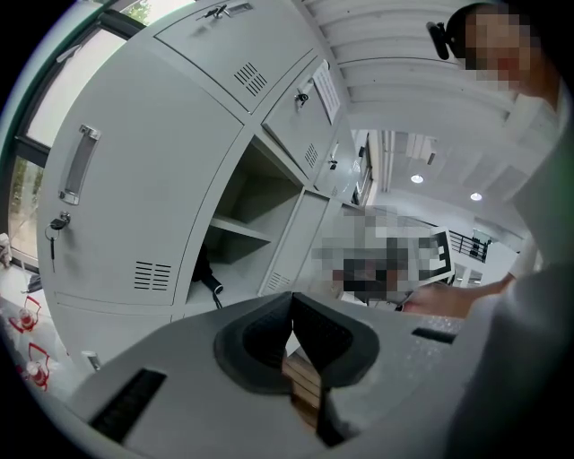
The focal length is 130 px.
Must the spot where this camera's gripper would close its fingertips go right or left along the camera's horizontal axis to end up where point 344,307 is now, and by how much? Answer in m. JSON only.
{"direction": "right", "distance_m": 0.028}

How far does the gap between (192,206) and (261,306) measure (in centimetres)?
22.8

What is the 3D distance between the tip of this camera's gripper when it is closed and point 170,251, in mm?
246

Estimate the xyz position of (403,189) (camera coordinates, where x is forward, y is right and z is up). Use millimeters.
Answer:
(4862, 5096, 1704)

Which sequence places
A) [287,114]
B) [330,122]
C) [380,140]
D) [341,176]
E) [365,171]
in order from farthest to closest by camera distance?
[365,171]
[380,140]
[341,176]
[330,122]
[287,114]

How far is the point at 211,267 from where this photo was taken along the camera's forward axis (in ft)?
1.581

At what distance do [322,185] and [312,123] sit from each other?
24.4cm

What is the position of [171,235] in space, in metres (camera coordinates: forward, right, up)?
(0.200, -0.211, -0.014)

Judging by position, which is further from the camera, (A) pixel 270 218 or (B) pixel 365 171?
(B) pixel 365 171

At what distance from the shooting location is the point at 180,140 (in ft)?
0.536

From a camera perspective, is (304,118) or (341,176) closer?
(304,118)

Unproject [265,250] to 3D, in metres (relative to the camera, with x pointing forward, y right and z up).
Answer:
(0.504, -0.086, -0.087)

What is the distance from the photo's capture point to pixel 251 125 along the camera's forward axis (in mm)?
247

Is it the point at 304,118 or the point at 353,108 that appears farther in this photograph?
the point at 353,108

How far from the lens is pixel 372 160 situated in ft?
13.900

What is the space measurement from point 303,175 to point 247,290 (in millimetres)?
447

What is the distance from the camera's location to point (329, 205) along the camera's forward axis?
43.2 centimetres

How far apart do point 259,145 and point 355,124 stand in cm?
165.0

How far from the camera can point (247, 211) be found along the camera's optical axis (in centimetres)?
62.8

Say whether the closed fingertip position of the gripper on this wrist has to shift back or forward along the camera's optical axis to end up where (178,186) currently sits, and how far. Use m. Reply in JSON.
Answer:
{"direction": "forward", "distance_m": 0.078}

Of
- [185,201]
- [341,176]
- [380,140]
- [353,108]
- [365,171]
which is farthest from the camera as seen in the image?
[365,171]

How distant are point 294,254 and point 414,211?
6719 millimetres

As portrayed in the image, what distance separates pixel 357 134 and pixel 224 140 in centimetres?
253.3

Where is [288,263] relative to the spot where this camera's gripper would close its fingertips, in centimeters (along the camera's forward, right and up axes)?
(33.6, -0.9, -6.6)

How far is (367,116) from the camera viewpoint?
109.8 centimetres

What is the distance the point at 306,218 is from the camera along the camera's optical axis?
0.455 meters

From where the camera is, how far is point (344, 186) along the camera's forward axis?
0.772m
